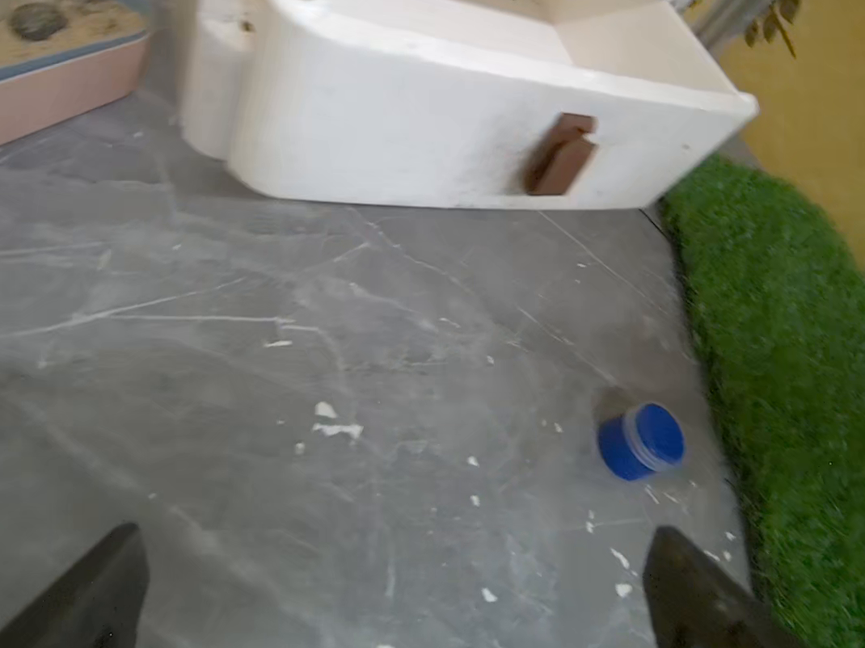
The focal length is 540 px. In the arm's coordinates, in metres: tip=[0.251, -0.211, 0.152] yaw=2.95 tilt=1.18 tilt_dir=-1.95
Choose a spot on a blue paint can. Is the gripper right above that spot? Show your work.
Blue paint can: pixel (639, 437)
Where the gripper would land: (221, 637)
Gap right in the picture ≈ 0.203 m
Gap up in the picture ≈ 0.090 m
Picture right, in the arm's axes = (cos(yaw), sin(yaw)) = (cos(2.95), sin(2.95)) = (-0.982, 0.190)
Picture up, in the arm's axes = (-sin(yaw), cos(yaw)) = (-0.190, -0.982)
Move = gap right · picture right + gap up · picture up = 0.203 · (-0.982, 0.190) + 0.090 · (-0.190, -0.982) = (-0.216, -0.050) m
Target = tip + move = (0.251, -0.211) + (-0.216, -0.050) = (0.035, -0.261) m
Distance to move = √((-0.216)² + (-0.050)²) = 0.222 m
Lined up (within 0.02 m)? 0.222 ≥ 0.02, so no
